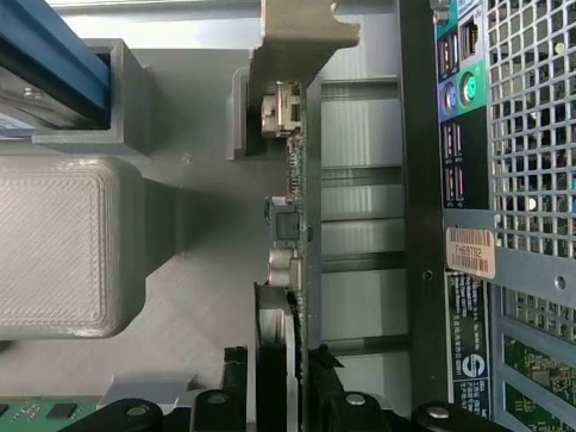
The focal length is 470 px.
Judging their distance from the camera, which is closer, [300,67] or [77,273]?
[77,273]

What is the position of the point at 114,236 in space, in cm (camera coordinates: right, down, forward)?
(-2.7, 0.3, 7.0)

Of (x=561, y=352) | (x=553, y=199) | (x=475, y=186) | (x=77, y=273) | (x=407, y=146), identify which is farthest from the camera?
(x=407, y=146)

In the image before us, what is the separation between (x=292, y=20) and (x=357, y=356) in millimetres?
170

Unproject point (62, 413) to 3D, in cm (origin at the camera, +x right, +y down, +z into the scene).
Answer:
(-9.5, 8.3, 18.9)

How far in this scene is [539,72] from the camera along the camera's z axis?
0.457 feet

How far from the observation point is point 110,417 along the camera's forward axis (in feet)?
0.302

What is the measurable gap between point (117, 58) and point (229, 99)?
0.056 meters

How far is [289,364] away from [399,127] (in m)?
0.130

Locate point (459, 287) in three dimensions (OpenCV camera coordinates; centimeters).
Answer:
(7.4, 3.1, 20.8)

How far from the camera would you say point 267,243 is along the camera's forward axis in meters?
0.213

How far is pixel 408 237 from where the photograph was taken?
20.7 centimetres

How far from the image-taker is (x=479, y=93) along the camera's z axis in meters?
0.172

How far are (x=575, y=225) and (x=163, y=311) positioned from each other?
161 mm

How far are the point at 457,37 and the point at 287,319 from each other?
12.8 cm

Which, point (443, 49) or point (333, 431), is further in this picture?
point (443, 49)

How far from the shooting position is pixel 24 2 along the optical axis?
0.100m

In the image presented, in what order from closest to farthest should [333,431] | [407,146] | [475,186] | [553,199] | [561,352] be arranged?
[333,431] < [553,199] < [561,352] < [475,186] < [407,146]

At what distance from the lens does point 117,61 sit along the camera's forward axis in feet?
0.543

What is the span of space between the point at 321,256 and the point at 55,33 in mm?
143

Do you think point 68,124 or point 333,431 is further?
point 68,124

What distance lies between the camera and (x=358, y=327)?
0.222 meters

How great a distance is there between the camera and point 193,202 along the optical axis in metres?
0.209
